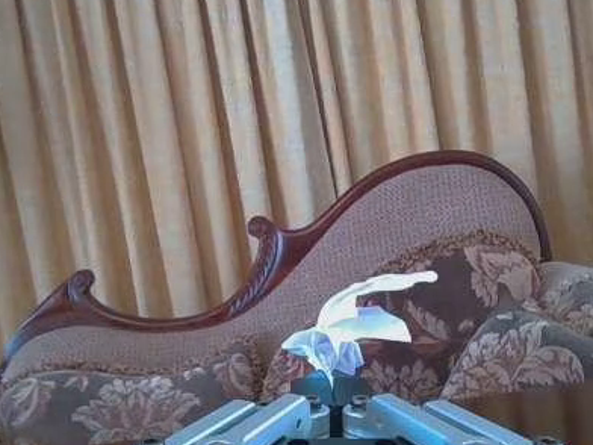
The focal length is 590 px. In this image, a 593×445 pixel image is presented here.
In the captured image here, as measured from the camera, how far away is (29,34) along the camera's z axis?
227.8 centimetres

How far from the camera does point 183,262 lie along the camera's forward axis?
2272 millimetres

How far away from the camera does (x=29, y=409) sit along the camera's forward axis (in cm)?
146.5

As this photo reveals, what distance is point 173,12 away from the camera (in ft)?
7.371

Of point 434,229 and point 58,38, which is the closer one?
point 434,229

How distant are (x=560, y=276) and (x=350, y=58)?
3.872ft

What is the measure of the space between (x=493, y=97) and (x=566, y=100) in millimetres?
264

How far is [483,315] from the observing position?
1381mm

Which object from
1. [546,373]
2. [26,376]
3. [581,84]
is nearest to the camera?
[546,373]

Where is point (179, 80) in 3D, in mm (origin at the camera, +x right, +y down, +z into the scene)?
(-440, -531, 2255)

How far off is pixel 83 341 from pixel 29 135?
98.7 centimetres

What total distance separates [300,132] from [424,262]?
91.2 centimetres

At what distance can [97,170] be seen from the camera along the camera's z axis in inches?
90.23

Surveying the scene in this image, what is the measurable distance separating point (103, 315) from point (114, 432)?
412 millimetres

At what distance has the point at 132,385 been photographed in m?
1.510

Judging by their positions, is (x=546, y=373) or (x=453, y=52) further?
(x=453, y=52)

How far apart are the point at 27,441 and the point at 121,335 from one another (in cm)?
39.8

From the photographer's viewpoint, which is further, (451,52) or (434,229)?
(451,52)

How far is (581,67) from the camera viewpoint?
87.08 inches

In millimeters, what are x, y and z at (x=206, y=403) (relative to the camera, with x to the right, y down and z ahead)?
(-227, 459, 1480)

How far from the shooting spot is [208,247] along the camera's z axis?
7.513 feet

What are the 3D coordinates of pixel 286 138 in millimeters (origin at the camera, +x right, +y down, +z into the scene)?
(-35, -307, 2199)

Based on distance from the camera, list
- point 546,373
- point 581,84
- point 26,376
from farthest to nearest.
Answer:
1. point 581,84
2. point 26,376
3. point 546,373
